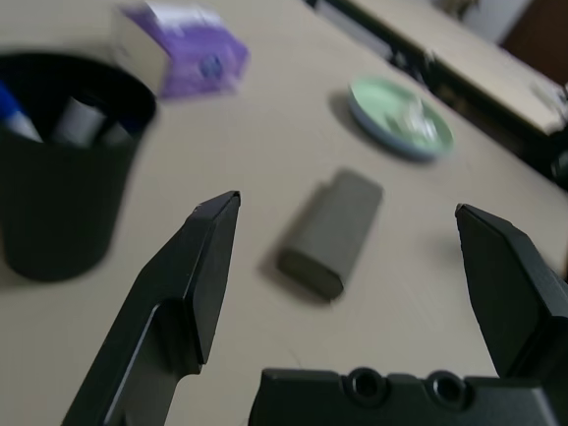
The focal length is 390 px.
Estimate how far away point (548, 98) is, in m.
1.69
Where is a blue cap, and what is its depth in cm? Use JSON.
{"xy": [10, 106], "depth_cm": 18.9}
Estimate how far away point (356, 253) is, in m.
0.34
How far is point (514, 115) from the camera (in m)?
1.27
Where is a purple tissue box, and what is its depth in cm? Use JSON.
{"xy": [189, 59], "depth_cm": 41.0}
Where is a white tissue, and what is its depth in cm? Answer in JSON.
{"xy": [171, 15], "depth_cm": 41.2}
